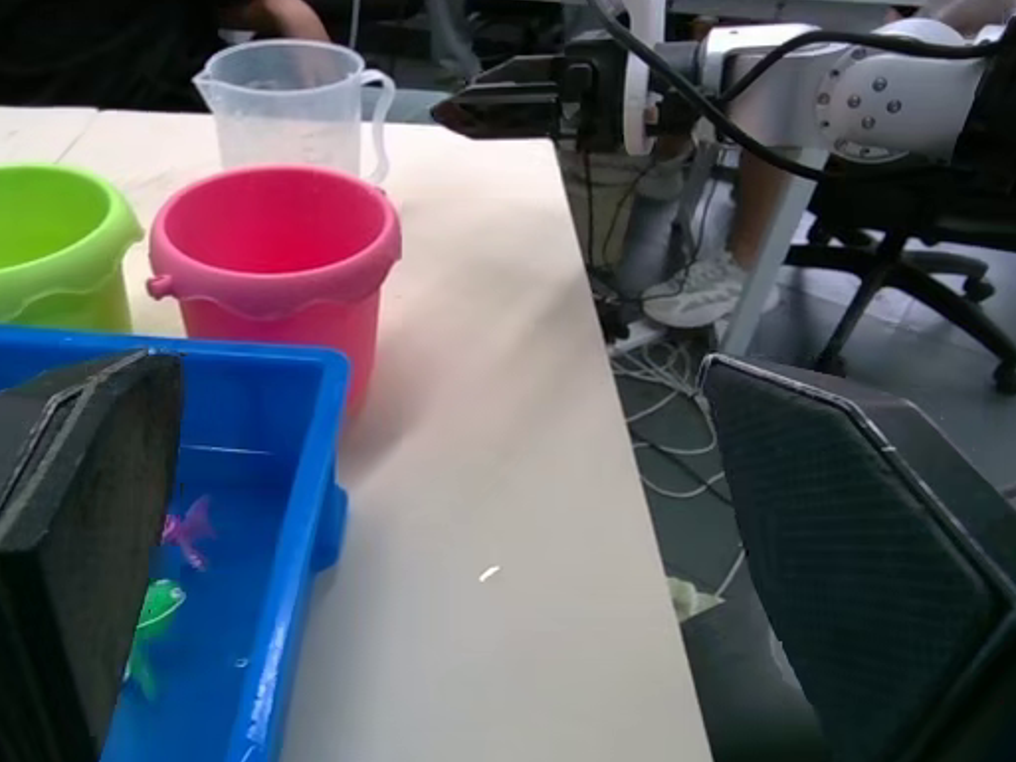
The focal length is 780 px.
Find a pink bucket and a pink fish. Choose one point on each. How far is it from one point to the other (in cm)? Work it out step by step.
Pink bucket: at (272, 252), depth ≈ 38.6 cm
Pink fish: at (185, 529), depth ≈ 30.8 cm
Offset across the image ≈ 12.8 cm
Depth offset = 38.6 - 30.8 = 7.8 cm
Distance = sqrt(offset across the image^2 + depth offset^2) = sqrt(12.8^2 + 7.8^2) = 15.0 cm
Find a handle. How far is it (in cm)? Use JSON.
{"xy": [383, 78], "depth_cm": 53.7}
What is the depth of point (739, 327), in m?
1.375
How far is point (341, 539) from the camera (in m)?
0.318
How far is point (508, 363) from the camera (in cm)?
41.4
